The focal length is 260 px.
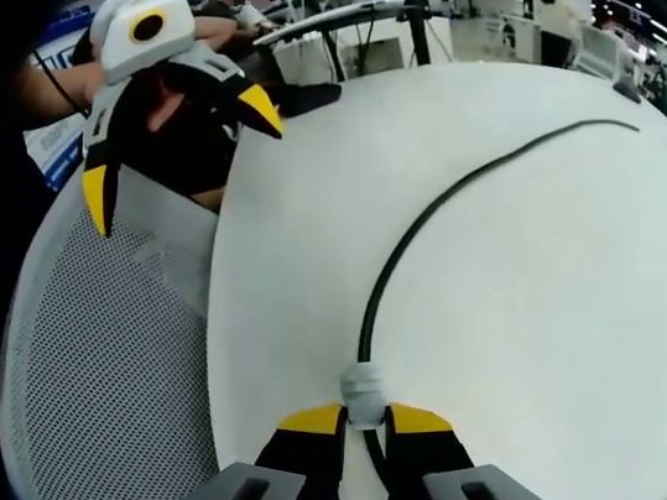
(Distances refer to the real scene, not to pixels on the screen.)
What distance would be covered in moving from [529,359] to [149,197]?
1.068 feet

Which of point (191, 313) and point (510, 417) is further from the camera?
point (191, 313)

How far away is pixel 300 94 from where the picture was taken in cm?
34.6

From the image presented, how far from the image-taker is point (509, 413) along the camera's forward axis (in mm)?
90

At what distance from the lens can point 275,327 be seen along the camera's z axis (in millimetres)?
162

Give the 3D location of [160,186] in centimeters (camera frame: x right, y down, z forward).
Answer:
(-17.7, -6.9, 22.0)

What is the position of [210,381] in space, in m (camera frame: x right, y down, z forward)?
(-0.088, 0.088, 0.151)

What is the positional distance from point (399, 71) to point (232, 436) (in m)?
0.550

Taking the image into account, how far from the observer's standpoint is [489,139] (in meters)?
0.213

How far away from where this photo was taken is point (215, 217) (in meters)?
0.267

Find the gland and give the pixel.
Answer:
(363, 386)

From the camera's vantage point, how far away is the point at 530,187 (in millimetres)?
166

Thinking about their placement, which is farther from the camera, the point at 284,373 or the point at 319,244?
the point at 319,244

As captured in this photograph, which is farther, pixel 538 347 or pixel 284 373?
pixel 284 373

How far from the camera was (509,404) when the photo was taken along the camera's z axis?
0.093 meters

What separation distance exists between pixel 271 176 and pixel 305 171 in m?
0.041

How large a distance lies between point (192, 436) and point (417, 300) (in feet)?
0.653

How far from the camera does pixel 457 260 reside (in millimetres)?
151
